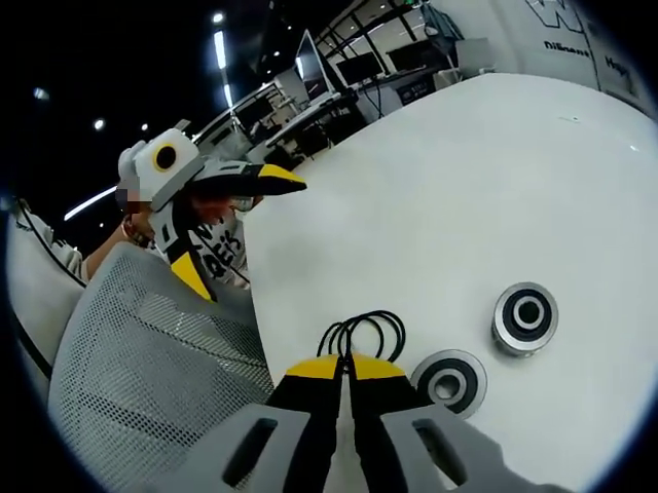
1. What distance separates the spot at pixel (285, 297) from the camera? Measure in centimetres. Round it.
Roughly 22 centimetres.
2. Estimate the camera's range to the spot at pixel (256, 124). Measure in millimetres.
Somewhere near 3092 millimetres.
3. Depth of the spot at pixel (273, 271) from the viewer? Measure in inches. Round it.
About 10 inches from the camera.
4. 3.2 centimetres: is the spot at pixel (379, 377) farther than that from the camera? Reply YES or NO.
YES
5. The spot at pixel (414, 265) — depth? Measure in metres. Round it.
About 0.16 metres from the camera.
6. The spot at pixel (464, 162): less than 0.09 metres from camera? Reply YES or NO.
NO
